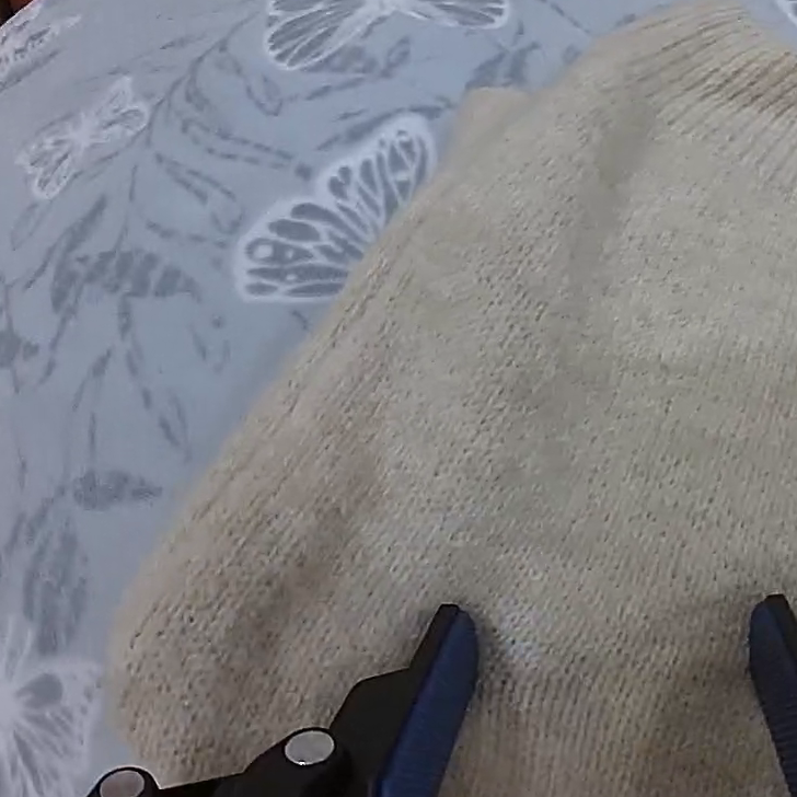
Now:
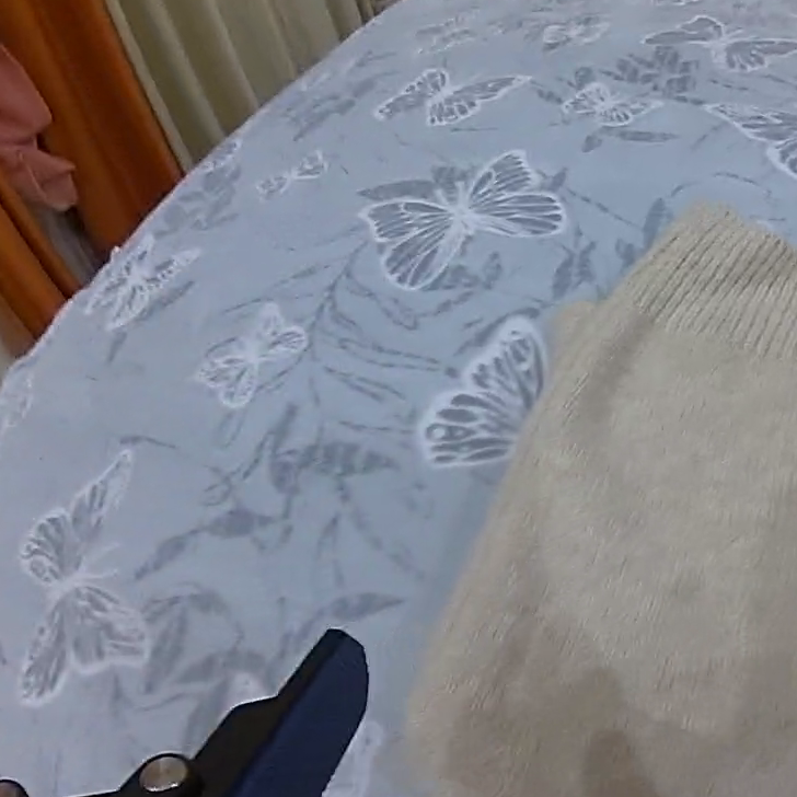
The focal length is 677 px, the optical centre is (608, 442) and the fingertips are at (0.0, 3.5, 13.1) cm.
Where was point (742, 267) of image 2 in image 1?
[747, 80]
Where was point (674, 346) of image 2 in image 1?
[644, 141]
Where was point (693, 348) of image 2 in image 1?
[669, 150]
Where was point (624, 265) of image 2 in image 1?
[571, 73]
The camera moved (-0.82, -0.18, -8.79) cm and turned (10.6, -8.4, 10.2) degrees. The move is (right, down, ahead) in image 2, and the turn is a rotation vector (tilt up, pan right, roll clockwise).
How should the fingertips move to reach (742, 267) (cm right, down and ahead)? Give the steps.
Match in image 1: (747, 80)
Lens distortion: too large to triangulate
Estimated depth ≈ 28.2 cm
Right of the camera ≈ 5.8 cm
Down from the camera ≈ -7.6 cm
From the fingertips = (right, down, depth) - fingertips = (5.8, -7.6, 28.2) - (0.0, 3.5, 13.1) = (5.8, -11.1, 15.1) cm
Is that point where the fingertips would close? no
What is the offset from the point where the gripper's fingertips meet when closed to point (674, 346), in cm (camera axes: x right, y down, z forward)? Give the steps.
Match in image 1: (644, 141)
Lens distortion: too large to triangulate
Estimated depth ≈ 27.0 cm
Right of the camera = (x - centre x) · depth / focal length = (674 - 608) · 27.0 / 677 = 2.6 cm
Down from the camera = (y - centre y) · depth / focal length = (346 - 442) · 27.0 / 677 = -3.8 cm
From the fingertips = (right, down, depth) - fingertips = (2.6, -3.8, 27.0) - (0.0, 3.5, 13.1) = (2.6, -7.3, 13.9) cm
Is that point where the fingertips would close? no
